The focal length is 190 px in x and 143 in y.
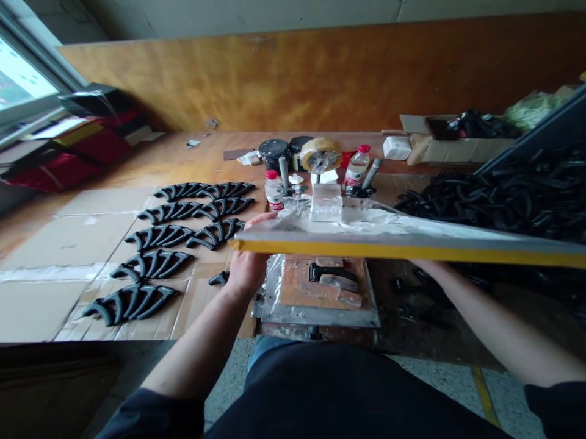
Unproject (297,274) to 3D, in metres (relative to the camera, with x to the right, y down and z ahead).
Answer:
(0.011, 0.177, 0.461)

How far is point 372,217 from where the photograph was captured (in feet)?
1.235

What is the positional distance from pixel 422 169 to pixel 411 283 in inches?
27.25

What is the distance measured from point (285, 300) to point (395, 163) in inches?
37.27

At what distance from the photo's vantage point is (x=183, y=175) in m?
0.929

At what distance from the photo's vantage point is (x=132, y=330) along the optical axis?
45.9cm

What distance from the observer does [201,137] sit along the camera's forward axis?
1196mm

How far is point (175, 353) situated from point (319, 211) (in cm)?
32.3

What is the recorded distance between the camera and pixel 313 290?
43.5 centimetres

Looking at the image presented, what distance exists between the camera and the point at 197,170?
0.956m

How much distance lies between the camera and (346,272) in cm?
45.1

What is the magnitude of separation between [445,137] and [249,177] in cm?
78.7

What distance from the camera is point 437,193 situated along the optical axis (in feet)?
2.330

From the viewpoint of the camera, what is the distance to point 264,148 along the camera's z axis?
2.467 ft

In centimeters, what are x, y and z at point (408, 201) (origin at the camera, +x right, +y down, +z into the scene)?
(40.8, -8.4, 67.9)

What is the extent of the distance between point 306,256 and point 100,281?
0.614 metres

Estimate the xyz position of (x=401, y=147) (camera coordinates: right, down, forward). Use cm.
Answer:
(48.3, -42.7, 85.7)
